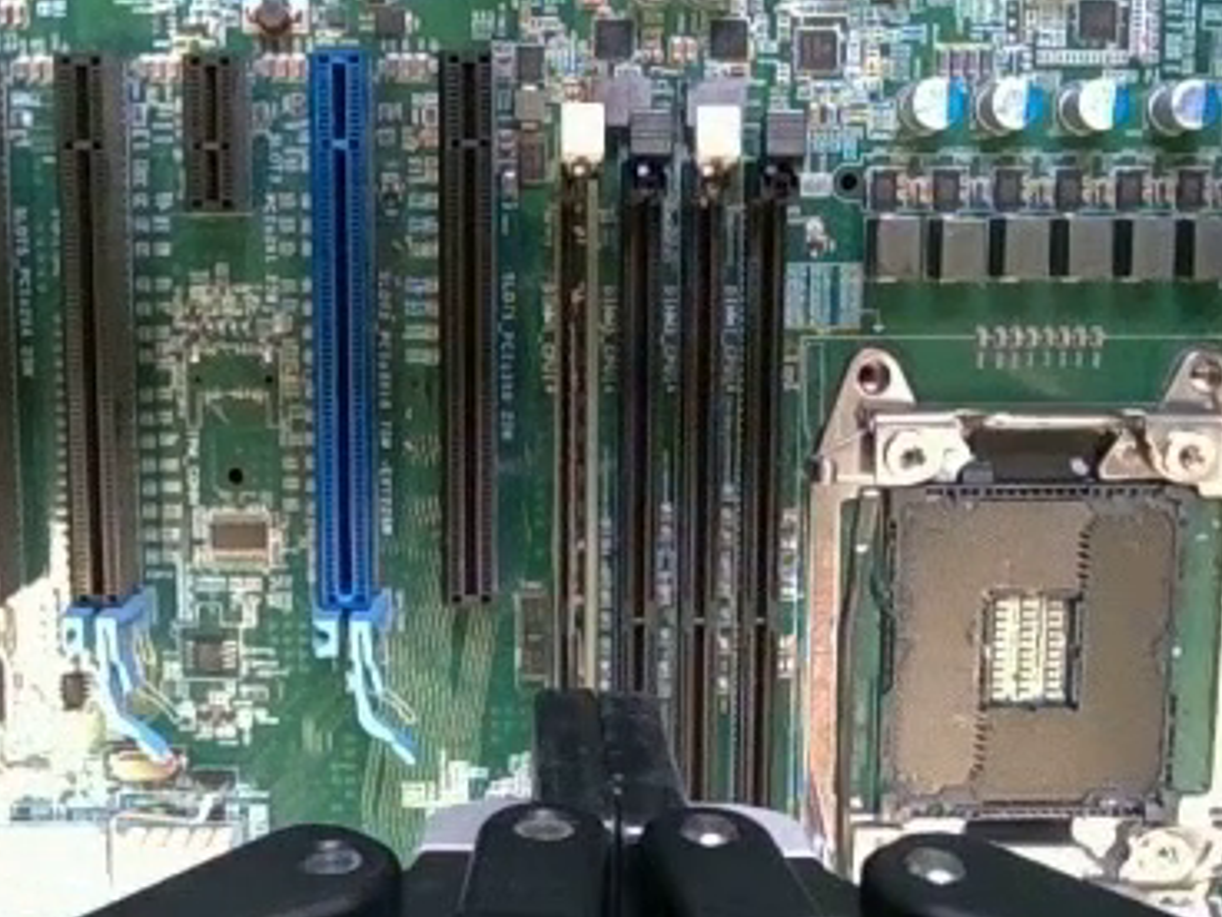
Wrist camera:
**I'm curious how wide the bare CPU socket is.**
About 0.048 m.

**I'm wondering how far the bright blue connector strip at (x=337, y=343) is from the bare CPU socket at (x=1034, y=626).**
About 0.127 m.

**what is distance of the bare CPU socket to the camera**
About 0.221 m.

